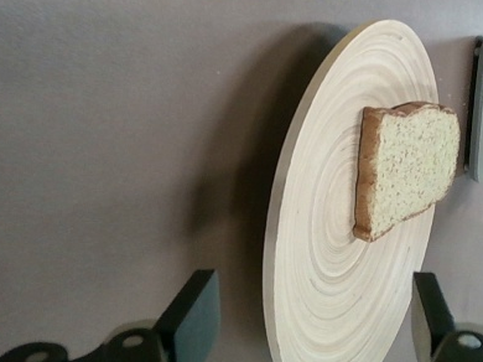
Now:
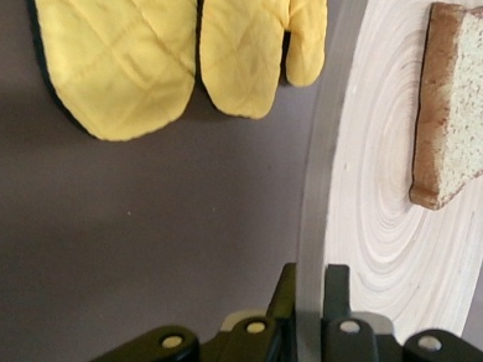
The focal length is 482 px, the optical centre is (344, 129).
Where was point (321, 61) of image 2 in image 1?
out of view
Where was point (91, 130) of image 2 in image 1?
out of view
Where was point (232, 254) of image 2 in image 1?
hidden
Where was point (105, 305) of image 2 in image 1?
[196, 162]
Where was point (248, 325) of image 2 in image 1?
on the gripper
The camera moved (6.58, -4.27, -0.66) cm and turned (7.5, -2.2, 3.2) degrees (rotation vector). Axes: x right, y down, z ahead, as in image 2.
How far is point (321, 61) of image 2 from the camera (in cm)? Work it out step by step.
In image 1: out of view, so can't triangulate
Estimated depth ≈ 41.9 cm
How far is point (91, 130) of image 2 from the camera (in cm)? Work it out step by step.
In image 1: out of view, so can't triangulate
Estimated depth ≈ 24.7 cm
